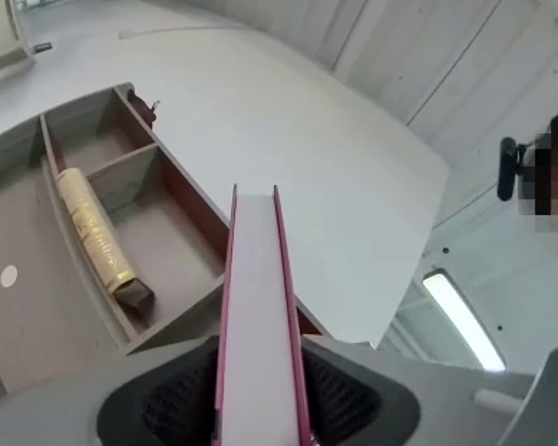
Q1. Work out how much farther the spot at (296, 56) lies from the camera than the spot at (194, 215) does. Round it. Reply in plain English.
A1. Around 40 inches deeper.

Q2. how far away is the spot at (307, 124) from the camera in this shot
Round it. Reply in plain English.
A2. Close to 35 inches.

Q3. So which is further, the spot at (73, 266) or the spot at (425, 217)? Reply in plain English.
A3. I think the spot at (425, 217).

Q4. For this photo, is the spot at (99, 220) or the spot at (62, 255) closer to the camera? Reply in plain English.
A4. The spot at (99, 220) sits closer.

